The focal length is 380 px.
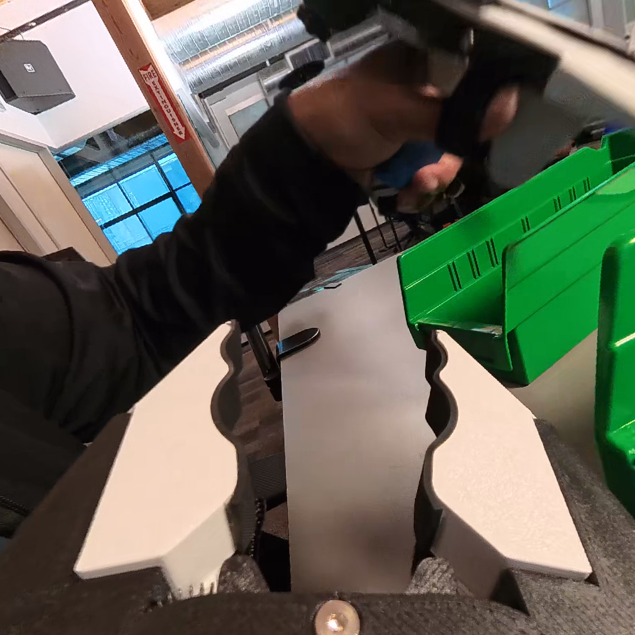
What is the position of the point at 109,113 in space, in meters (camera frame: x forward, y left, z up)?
(4.020, 1.953, 1.891)

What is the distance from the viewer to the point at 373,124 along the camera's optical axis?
0.230 metres

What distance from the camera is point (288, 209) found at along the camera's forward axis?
274 millimetres

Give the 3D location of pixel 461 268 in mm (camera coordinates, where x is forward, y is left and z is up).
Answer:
(327, -124, 40)

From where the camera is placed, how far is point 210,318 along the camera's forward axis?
0.332 meters

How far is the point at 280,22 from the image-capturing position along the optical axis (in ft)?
15.836

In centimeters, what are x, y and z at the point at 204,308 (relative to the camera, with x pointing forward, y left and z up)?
(32.7, 9.2, 0.4)

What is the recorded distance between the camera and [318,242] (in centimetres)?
29.2

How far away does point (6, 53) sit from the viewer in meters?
3.517

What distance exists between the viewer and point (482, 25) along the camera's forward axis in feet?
0.541

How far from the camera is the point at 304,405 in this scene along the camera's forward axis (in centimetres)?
37.3

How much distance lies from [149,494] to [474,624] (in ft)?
0.190

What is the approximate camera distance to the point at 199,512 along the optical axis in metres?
0.066
